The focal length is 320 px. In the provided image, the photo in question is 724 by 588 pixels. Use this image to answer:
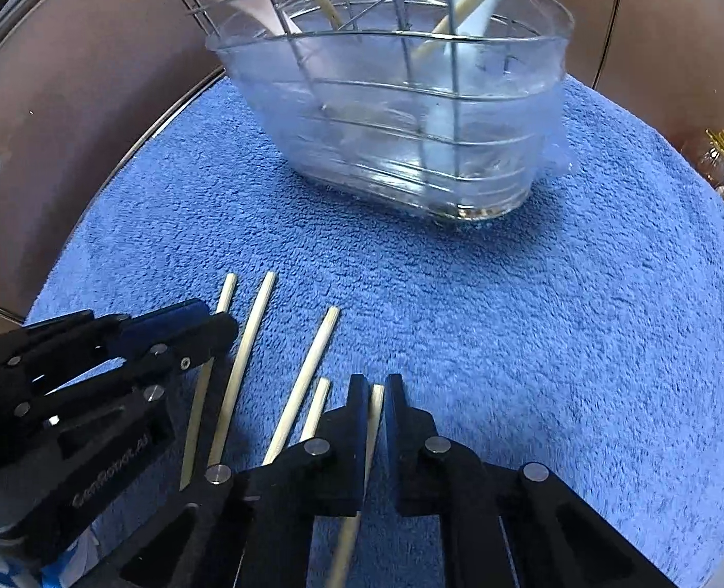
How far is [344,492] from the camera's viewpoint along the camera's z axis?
2.59 inches

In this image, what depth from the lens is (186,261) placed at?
0.171 meters

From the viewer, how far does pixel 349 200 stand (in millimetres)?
161

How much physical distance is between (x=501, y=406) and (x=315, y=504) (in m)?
0.084

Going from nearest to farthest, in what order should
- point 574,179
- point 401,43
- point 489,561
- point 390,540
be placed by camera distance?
point 489,561, point 401,43, point 390,540, point 574,179

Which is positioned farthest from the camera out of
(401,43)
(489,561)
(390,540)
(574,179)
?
(574,179)

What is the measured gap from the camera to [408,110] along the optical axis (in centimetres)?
8.8

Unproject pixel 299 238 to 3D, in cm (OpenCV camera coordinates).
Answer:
(-3.2, -2.9, 15.9)

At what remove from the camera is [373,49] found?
0.068 meters

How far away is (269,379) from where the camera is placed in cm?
13.6

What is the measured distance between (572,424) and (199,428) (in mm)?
173

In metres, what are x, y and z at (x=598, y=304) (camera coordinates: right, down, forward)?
(0.109, 0.004, 0.116)

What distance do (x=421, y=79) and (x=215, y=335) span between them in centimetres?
12.8

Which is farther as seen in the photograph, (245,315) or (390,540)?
(245,315)

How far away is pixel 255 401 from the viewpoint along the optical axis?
13.4cm

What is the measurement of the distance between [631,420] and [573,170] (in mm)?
135

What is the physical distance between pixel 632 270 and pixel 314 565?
0.683 ft

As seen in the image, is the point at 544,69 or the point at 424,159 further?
the point at 424,159

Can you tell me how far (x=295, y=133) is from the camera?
0.422ft

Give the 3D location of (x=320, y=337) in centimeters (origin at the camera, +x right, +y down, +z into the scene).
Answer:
(-1.8, 1.8, 13.5)

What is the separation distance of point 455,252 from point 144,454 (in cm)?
14.2

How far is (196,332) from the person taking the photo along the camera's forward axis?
0.123m

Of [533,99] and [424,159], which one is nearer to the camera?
[533,99]
